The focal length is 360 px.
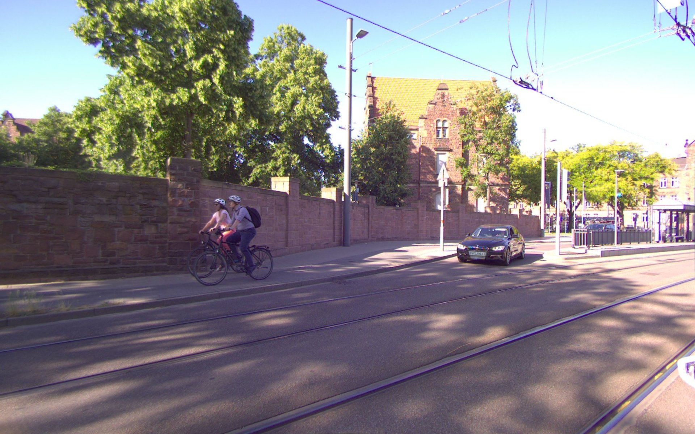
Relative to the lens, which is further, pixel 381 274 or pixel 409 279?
pixel 381 274

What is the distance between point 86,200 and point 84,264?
1.37 metres

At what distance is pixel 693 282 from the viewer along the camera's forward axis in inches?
365

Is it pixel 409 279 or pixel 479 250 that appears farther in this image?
pixel 479 250

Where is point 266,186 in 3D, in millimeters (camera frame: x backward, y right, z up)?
(-11844, -2790, 1051)

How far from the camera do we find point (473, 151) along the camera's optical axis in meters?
37.3

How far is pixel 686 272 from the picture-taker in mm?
11085

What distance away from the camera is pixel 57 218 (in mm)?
7637

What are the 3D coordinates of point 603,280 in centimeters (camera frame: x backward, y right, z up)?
(-930, 661, -151)

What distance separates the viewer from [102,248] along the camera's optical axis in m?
8.08

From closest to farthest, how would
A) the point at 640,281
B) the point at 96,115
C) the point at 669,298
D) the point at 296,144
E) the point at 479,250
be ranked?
the point at 669,298 < the point at 640,281 < the point at 479,250 < the point at 96,115 < the point at 296,144

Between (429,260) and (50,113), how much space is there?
74018 millimetres

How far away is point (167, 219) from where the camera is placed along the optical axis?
342 inches

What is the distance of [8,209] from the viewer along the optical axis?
722cm

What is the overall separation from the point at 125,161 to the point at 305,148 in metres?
18.7

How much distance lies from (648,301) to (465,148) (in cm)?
3964

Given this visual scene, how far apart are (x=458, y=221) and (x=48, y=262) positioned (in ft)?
81.1

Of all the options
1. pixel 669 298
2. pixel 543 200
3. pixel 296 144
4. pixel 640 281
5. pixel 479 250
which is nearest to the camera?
pixel 669 298

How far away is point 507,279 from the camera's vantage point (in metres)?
9.30

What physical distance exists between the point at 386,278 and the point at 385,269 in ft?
5.32

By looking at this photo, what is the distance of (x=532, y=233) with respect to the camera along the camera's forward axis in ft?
118

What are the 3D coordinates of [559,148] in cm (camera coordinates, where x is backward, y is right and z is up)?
(-5758, 3377, 1098)

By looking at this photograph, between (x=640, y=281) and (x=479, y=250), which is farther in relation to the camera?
(x=479, y=250)
